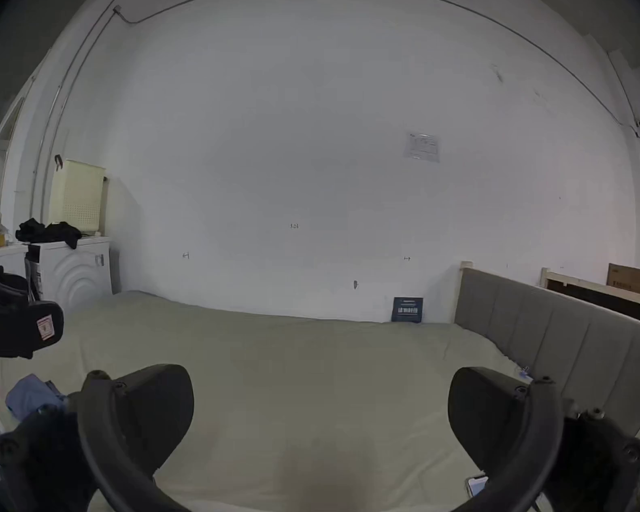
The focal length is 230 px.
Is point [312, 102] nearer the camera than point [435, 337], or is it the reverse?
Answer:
point [435, 337]
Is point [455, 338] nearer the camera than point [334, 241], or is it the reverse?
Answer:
point [455, 338]
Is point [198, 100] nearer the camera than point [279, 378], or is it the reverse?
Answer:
point [279, 378]
